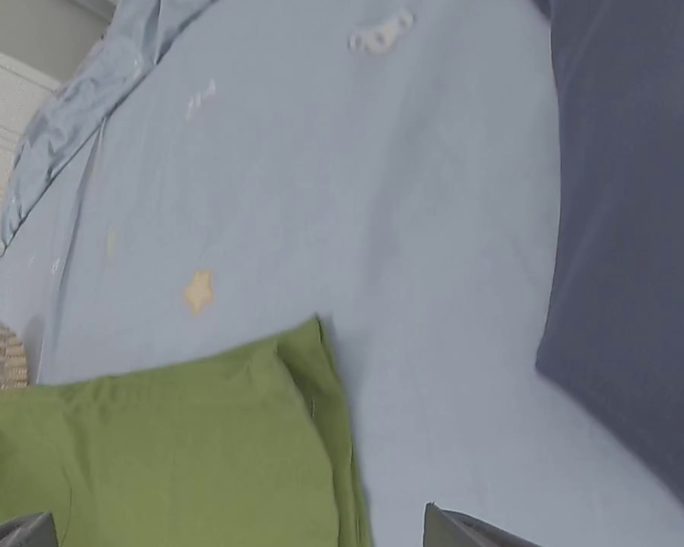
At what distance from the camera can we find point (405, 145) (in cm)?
23.6

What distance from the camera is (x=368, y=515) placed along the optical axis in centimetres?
17.2

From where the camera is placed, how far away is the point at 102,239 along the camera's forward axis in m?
0.450

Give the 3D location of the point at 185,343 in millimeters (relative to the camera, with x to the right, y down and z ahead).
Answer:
(-120, 54, 288)

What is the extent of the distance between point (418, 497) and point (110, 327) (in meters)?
0.347

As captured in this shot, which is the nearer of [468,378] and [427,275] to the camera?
[468,378]

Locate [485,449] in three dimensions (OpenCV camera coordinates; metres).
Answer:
(0.063, 0.071, 0.159)

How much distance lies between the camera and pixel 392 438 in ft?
0.593

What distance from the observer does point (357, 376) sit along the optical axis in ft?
0.664

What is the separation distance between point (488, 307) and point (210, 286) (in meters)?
0.199

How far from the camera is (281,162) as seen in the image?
0.960ft

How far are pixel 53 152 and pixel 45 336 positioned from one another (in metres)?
0.491

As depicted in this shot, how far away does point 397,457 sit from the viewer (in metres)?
0.176

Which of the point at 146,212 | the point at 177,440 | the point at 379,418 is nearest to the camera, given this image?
the point at 379,418

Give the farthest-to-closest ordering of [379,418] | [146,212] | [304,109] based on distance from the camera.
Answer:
[146,212] > [304,109] > [379,418]

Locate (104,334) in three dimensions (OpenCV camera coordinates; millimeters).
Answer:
(-252, 63, 369)

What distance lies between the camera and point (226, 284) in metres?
0.282

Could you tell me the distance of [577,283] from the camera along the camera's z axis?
155 millimetres

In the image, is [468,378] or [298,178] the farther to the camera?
[298,178]

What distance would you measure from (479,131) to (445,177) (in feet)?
0.104

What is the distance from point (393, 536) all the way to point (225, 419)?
12.6cm

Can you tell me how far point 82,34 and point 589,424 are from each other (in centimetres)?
179.2
